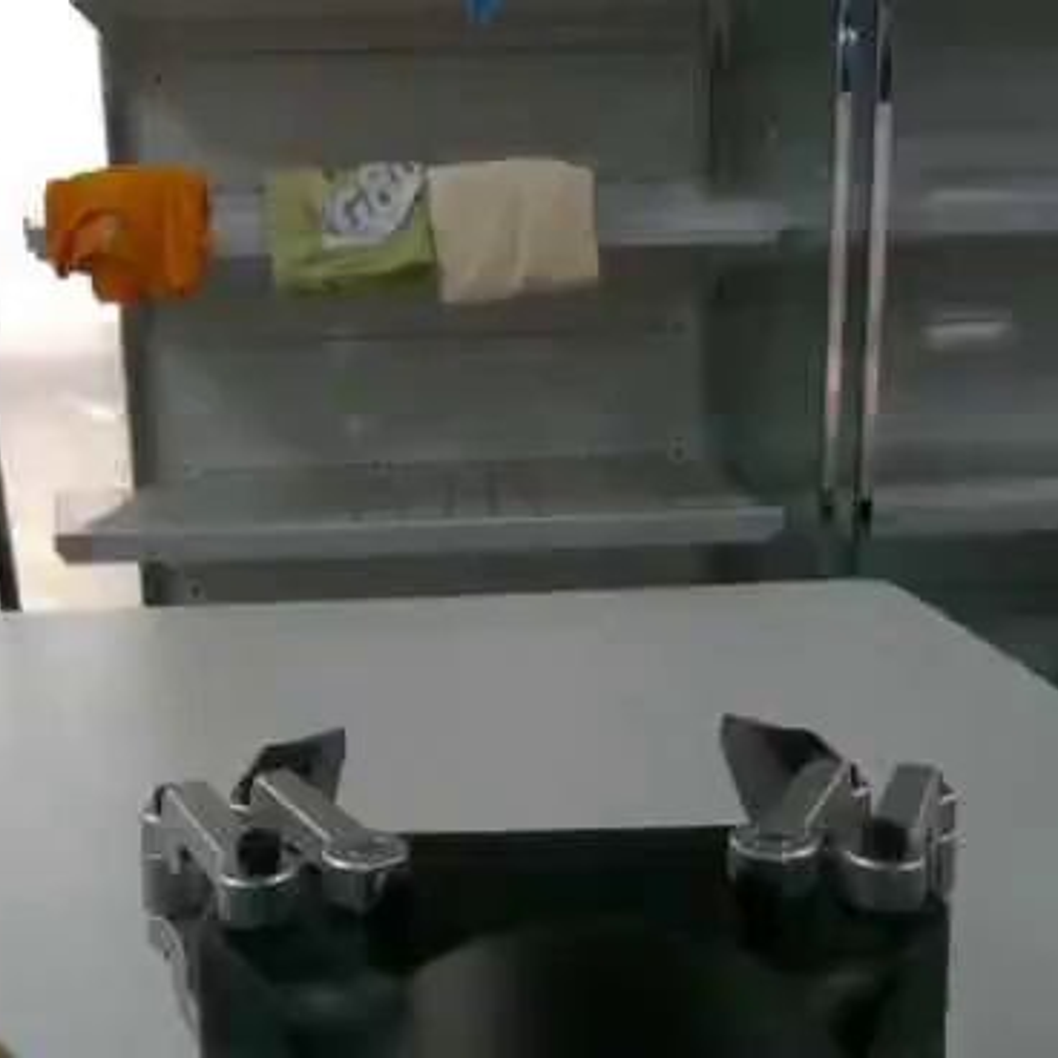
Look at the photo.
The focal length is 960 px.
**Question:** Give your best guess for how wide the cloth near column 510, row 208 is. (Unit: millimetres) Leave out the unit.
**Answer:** 187

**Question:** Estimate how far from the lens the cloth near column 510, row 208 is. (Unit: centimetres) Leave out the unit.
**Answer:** 110.6

